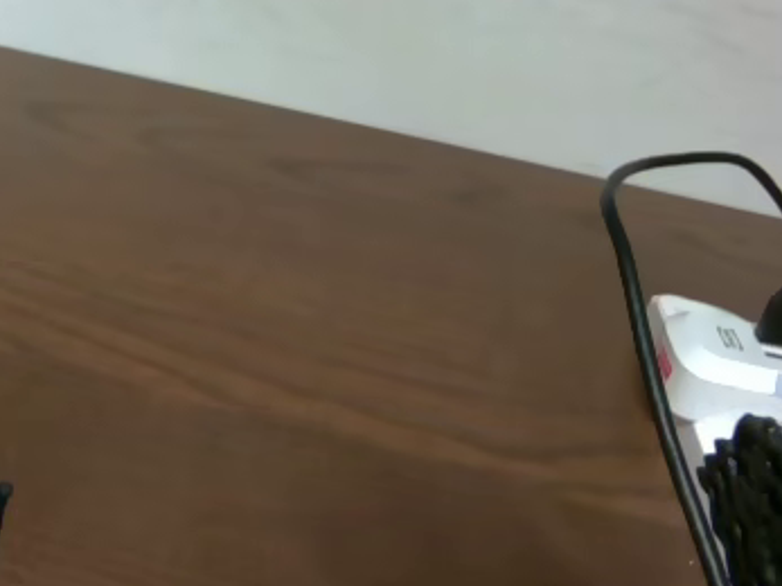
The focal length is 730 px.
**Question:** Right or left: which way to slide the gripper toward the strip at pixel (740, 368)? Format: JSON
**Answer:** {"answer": "right"}

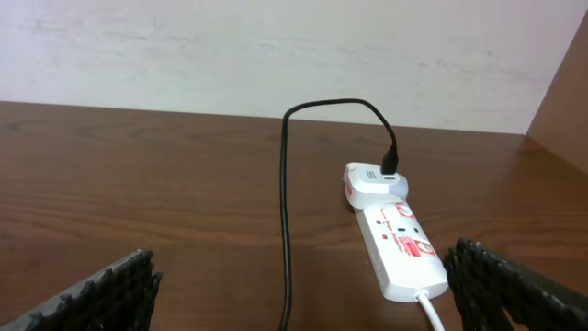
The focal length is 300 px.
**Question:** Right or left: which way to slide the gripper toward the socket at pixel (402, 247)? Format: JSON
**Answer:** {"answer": "right"}

